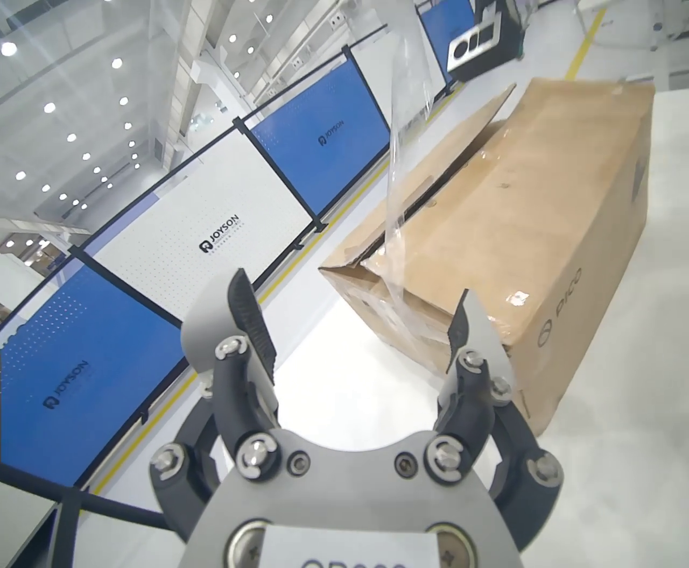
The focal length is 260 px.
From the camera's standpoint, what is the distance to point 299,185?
235.6 centimetres

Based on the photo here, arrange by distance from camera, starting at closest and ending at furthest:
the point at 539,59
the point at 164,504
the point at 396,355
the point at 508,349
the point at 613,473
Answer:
the point at 164,504 → the point at 508,349 → the point at 613,473 → the point at 396,355 → the point at 539,59

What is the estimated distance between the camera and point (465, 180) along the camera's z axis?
0.231 metres

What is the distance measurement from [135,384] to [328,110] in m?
2.823

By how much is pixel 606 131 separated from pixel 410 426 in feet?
1.120

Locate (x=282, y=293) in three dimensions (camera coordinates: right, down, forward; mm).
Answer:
(-553, 76, 2071)

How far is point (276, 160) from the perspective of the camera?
7.205 ft

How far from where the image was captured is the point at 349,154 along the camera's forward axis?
2.614 metres

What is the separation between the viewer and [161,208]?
177.3 centimetres

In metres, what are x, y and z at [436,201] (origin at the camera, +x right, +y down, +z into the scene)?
(0.076, -0.073, 0.229)

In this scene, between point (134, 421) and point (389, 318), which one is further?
point (134, 421)

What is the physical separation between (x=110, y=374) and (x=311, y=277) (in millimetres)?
1587

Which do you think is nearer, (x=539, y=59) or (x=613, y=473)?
(x=613, y=473)

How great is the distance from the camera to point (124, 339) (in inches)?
68.47

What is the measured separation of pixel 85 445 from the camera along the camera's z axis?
1.666 metres

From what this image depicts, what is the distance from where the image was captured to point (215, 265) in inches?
79.80

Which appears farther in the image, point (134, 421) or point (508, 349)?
point (134, 421)

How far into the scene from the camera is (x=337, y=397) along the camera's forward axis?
37.8 centimetres

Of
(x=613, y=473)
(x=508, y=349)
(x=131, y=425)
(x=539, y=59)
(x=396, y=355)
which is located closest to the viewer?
(x=508, y=349)

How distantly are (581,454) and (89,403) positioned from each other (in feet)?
8.479

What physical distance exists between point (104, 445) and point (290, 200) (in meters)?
2.399

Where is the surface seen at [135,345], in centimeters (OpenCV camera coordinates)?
(-156.1, 44.2, 178.4)

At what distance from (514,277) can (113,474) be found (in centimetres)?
257.8
